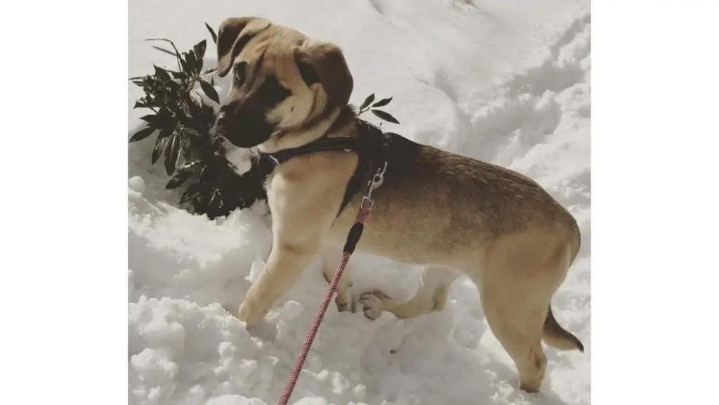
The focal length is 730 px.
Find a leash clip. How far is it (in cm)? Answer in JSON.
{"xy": [373, 185], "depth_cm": 94.4}
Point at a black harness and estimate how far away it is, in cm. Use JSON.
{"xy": [357, 145], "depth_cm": 94.9}
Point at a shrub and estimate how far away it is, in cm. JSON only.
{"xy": [196, 136], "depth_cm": 105.4}
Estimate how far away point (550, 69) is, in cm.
114.2
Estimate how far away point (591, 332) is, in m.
1.031
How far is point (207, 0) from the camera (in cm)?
102.5
